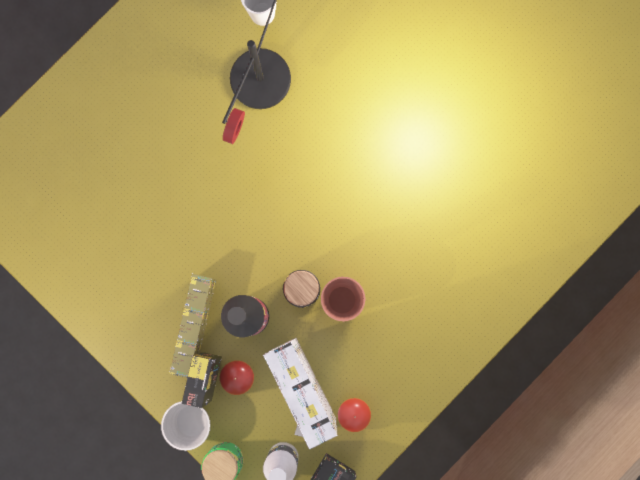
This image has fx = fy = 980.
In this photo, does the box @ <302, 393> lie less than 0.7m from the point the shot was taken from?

no

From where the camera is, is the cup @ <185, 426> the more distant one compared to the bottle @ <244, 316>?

yes

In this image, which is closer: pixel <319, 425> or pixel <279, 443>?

pixel <319, 425>

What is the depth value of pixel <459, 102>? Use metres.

1.96m

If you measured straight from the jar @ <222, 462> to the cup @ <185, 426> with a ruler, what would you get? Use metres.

0.15m

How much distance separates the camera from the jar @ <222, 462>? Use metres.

1.79m

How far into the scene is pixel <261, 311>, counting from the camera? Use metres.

1.74m

